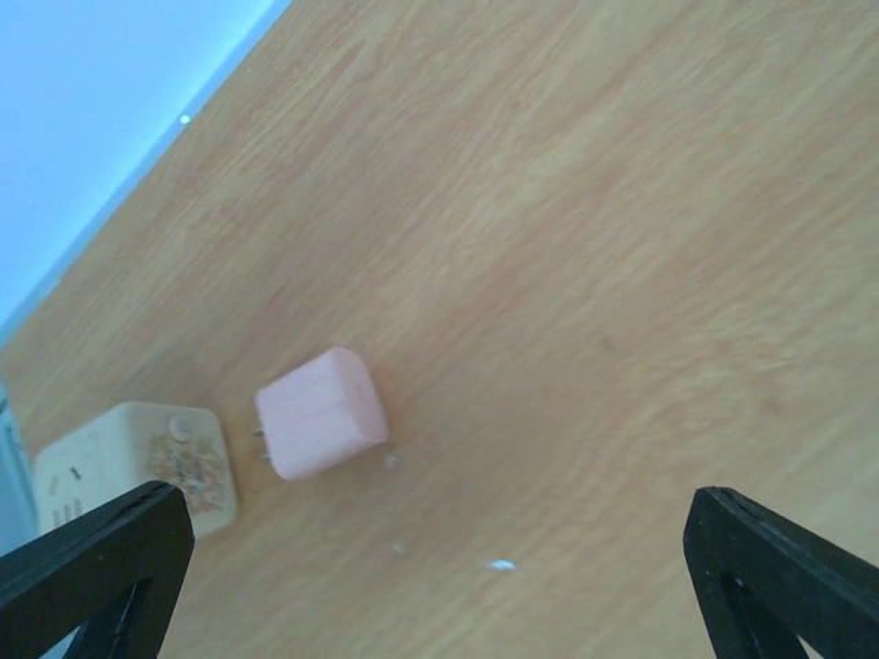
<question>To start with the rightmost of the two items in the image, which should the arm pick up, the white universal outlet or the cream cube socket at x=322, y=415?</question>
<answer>The cream cube socket.</answer>
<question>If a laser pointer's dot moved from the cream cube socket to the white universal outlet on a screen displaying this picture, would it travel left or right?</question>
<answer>Left.</answer>
